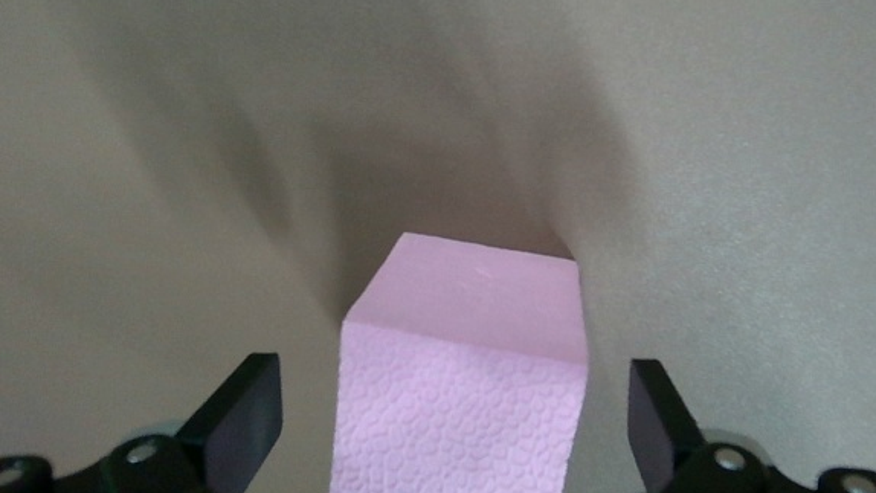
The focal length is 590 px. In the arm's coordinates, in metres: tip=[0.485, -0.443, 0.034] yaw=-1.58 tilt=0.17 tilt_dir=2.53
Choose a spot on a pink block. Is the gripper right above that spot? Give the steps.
Pink block: at (460, 400)
Where the gripper would land: (456, 388)
Error right in the picture ≈ 0.004 m
Error up in the picture ≈ 0.011 m, ignoring height (the point only appears below the landing spot because of the viewpoint)
Picture right, in the arm's axes = (cos(yaw), sin(yaw)) = (cos(-1.58), sin(-1.58)) = (-0.009, -1.000)
Picture up, in the arm's axes = (-sin(yaw), cos(yaw)) = (1.000, -0.009)
Move = error right × picture right + error up × picture up = 0.004 × (-0.009, -1.000) + 0.011 × (1.000, -0.009) = (0.011, -0.004) m
Target = tip + move = (0.485, -0.443) + (0.011, -0.004) = (0.496, -0.447) m
Length of the move = √(0.011² + (-0.004)²) = 0.012 m
Lined up (within 0.02 m)? 0.012 < 0.02, so yes
